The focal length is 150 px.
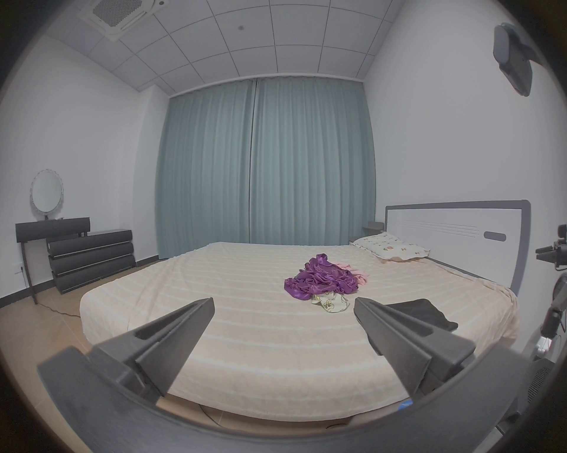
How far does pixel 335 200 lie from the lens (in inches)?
75.37

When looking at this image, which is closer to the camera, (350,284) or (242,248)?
(350,284)

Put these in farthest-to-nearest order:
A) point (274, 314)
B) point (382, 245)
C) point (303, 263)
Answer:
point (382, 245), point (303, 263), point (274, 314)

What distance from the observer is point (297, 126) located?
1847mm

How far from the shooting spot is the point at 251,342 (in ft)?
1.148

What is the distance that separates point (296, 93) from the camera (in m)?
1.800

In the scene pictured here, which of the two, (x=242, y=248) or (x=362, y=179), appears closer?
(x=242, y=248)

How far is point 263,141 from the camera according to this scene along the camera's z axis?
1889mm

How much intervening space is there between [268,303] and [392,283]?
2.045 feet

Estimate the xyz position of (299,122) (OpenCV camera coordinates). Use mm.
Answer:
(237, -1421, 1840)

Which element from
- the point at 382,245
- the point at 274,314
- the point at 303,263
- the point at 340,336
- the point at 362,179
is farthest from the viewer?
the point at 362,179

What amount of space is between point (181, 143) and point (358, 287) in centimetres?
281.8

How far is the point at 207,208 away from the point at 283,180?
1.112 meters

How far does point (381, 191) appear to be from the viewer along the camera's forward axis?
5.568 ft

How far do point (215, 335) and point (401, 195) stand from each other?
1.833 meters

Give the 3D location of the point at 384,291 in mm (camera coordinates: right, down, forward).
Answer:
(475, 301, 599)

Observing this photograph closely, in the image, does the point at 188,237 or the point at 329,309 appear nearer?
the point at 329,309

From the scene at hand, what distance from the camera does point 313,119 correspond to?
182.7 cm

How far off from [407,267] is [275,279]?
89.1 cm

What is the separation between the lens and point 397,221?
1349 millimetres

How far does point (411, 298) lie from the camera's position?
0.497 metres

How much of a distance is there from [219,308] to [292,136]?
6.778 ft

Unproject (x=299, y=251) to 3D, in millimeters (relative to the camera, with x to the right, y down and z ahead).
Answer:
(160, 226, 1396)
